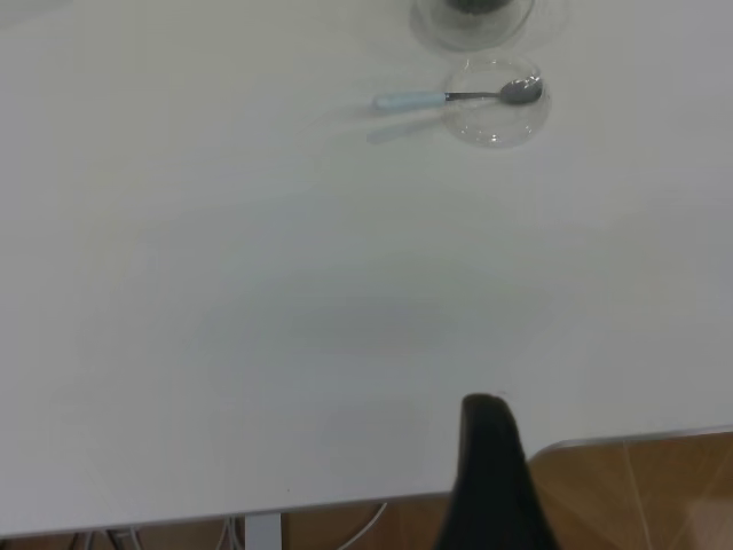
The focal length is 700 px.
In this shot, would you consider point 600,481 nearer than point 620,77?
No

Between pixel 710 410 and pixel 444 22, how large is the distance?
37.9 centimetres

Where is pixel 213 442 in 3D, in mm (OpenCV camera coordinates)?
(-106, 106, 467)

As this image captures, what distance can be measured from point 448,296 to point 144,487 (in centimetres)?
24.1

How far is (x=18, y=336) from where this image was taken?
0.503 metres

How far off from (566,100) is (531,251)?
0.470ft

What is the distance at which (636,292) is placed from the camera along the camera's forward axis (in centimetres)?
50.4

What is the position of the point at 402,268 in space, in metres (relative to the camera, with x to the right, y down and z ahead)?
(0.021, -0.011, 0.518)

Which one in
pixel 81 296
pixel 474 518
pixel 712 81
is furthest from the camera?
pixel 712 81

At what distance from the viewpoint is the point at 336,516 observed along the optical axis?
1221 mm

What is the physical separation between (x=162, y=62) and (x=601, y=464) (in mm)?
1056

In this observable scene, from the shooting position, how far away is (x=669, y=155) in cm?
55.1

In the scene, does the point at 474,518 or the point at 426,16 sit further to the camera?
the point at 426,16

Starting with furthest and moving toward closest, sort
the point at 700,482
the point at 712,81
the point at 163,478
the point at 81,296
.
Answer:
1. the point at 700,482
2. the point at 712,81
3. the point at 81,296
4. the point at 163,478

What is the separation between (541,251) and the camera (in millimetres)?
520

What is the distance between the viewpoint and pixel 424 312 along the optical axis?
1.648 ft

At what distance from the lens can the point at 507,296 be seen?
506 millimetres

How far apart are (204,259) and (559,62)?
33.5 centimetres

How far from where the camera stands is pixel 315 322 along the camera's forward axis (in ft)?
1.646

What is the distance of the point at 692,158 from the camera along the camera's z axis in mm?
549

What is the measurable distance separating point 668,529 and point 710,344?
0.904 meters

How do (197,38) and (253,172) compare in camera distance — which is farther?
(197,38)

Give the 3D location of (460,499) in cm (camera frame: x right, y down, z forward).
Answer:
(1.1, 2.8, 9.2)
